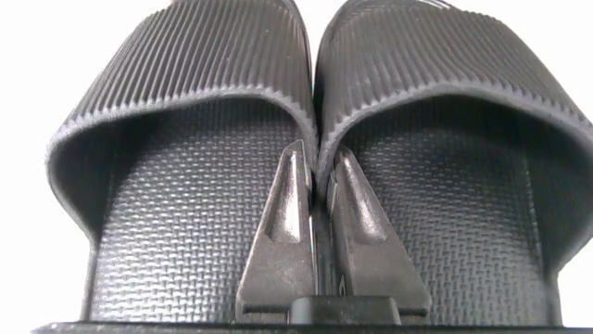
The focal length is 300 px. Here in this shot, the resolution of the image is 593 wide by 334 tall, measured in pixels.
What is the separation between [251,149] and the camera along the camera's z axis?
132 mm

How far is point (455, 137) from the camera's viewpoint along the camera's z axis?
0.443ft

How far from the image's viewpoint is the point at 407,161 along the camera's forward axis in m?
0.13

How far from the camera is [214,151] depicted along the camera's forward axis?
13.5cm

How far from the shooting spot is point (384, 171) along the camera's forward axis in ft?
0.42

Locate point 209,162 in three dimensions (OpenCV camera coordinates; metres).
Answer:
(-0.037, -0.002, 0.132)

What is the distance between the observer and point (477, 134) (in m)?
0.13

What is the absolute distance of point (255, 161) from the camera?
13.0 centimetres

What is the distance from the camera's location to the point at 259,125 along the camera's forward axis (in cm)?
13.2

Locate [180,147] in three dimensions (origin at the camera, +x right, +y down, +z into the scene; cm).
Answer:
(-4.9, -0.8, 13.0)
